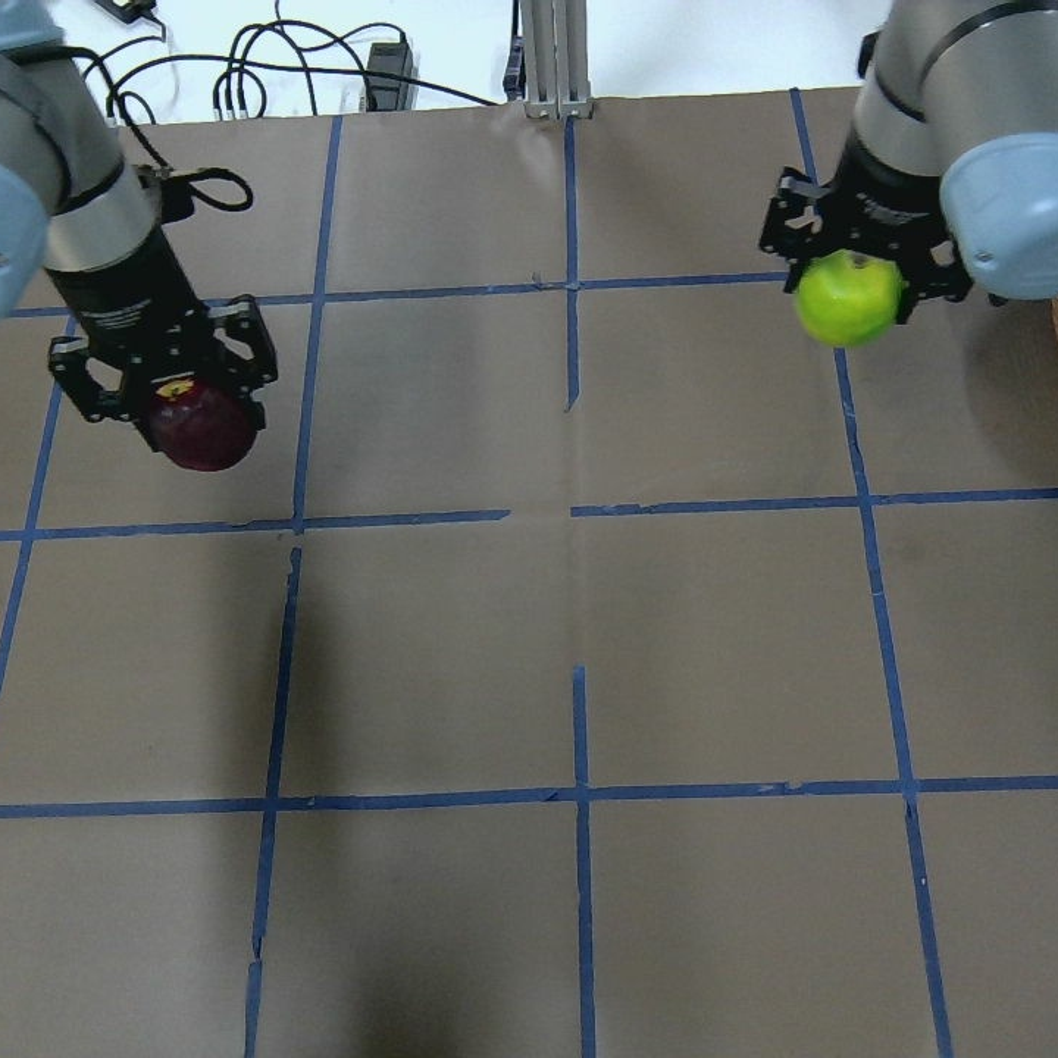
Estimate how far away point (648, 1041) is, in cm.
71.3
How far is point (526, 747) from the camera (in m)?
0.801
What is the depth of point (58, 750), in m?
0.824
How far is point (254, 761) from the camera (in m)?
0.808
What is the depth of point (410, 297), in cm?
98.7
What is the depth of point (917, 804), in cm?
76.9
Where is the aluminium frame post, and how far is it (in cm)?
(556, 33), 97.4 cm
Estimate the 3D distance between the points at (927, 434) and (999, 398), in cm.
7.3
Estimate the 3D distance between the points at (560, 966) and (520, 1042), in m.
0.056
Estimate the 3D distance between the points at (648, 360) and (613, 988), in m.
0.529
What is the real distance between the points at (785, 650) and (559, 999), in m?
0.314
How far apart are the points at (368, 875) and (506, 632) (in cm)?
21.4
